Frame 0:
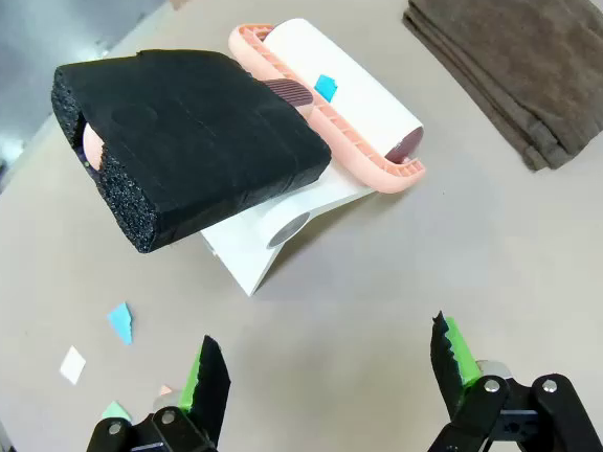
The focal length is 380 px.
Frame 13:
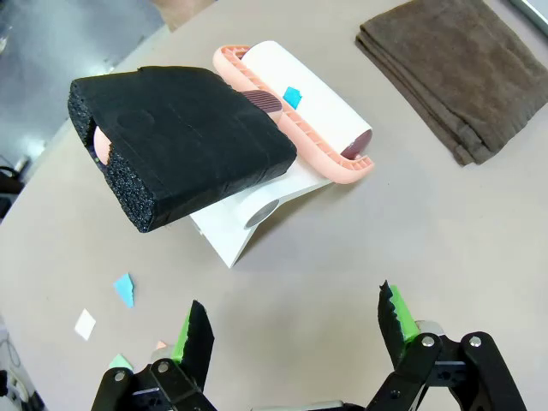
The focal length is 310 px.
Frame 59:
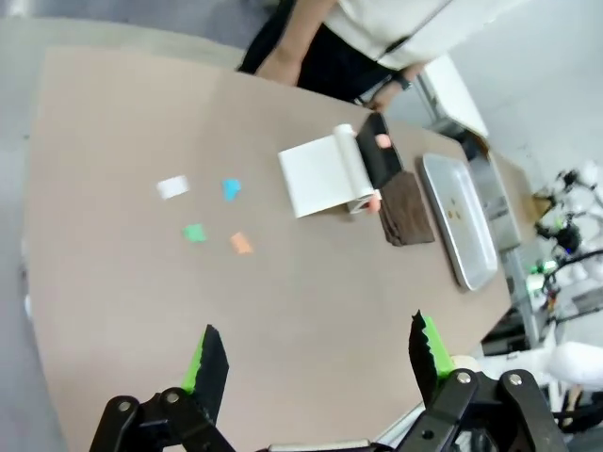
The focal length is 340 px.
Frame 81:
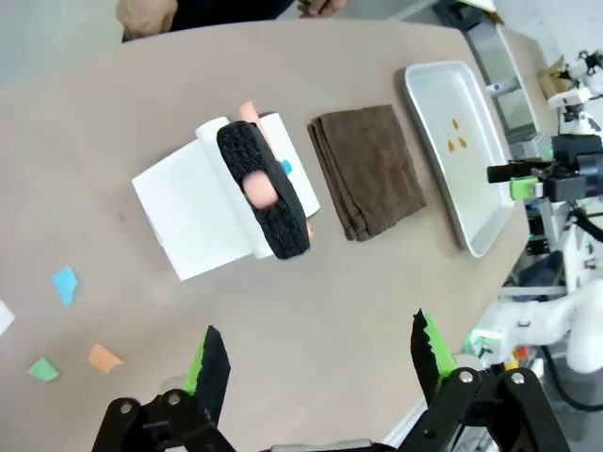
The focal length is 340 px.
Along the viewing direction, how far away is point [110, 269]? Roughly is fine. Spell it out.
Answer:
twenty-six centimetres
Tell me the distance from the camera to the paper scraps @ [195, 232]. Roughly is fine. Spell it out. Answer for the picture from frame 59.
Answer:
thirty-seven centimetres
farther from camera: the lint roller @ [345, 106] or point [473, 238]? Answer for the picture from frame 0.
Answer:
point [473, 238]
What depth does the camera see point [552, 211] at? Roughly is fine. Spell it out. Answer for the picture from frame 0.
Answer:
twenty-two centimetres
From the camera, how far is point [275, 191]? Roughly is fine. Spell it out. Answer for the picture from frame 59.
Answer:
forty-seven centimetres
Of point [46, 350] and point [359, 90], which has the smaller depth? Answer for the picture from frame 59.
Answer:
point [46, 350]
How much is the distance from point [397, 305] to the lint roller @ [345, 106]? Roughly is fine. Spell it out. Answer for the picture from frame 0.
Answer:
thirteen centimetres
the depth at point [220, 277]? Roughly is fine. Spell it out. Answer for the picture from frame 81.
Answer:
thirty-two centimetres
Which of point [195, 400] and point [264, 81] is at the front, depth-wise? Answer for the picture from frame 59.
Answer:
point [195, 400]
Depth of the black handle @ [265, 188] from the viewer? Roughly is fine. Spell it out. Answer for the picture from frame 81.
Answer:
eighteen centimetres
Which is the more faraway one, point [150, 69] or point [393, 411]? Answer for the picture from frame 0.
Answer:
point [393, 411]
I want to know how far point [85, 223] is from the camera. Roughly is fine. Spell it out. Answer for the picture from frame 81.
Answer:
twenty-five centimetres
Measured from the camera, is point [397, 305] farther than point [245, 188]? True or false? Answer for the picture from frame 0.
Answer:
true
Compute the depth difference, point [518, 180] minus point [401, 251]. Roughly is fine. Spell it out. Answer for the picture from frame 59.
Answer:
one hundred eighty-seven centimetres
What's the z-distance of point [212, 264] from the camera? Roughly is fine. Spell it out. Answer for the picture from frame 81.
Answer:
twenty-eight centimetres
